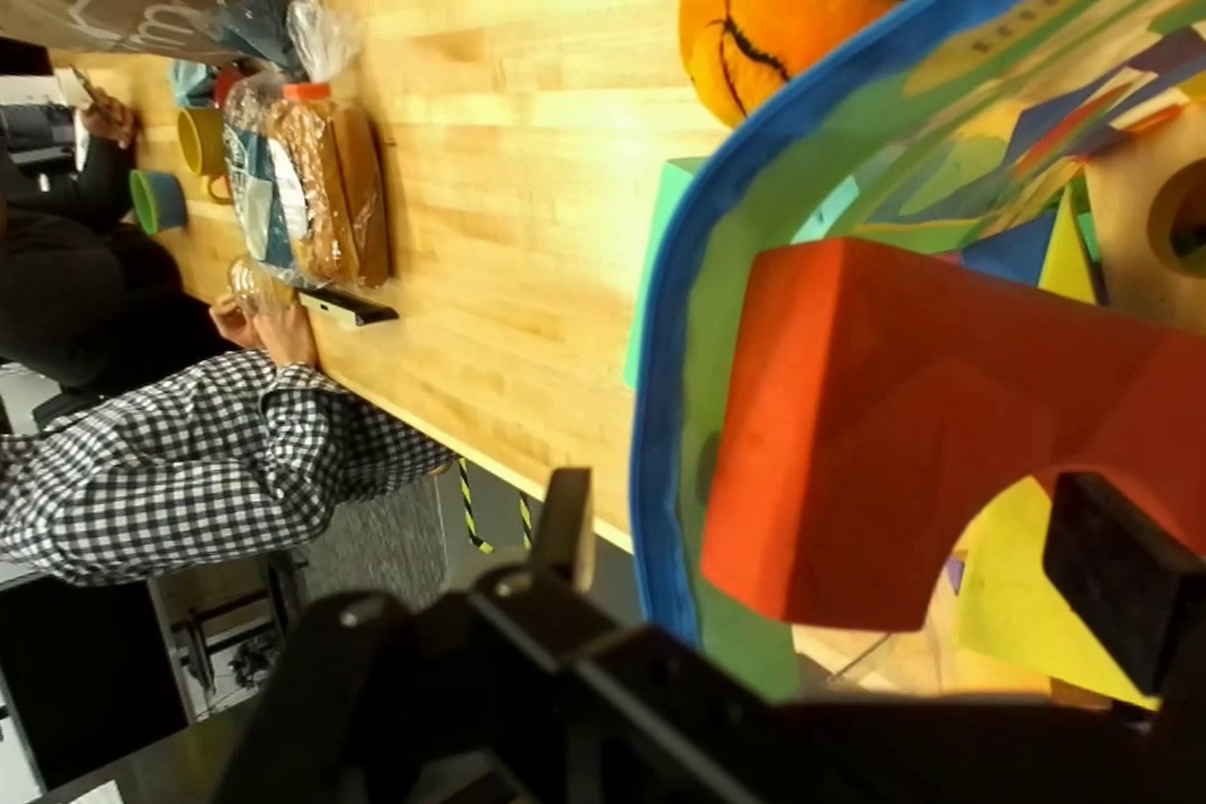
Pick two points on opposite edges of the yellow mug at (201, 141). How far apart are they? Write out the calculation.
Actual size ≈ 11.0 cm
Opposite edges: (198, 108), (206, 194)
Size in pixels = √((206 − 198)² + (194 − 108)²) = 86 px
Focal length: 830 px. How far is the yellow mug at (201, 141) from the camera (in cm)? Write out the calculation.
Depth = focal length × actual size / size in pixels = 830 × 11.0 / 86 = 106.2 cm
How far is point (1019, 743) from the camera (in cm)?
8.8
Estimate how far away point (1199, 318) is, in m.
0.28
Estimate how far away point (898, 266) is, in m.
0.16
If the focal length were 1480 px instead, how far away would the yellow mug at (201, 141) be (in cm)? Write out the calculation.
Depth = focal length × actual size / size in pixels = 1480 × 11.0 / 86 = 189.3 cm
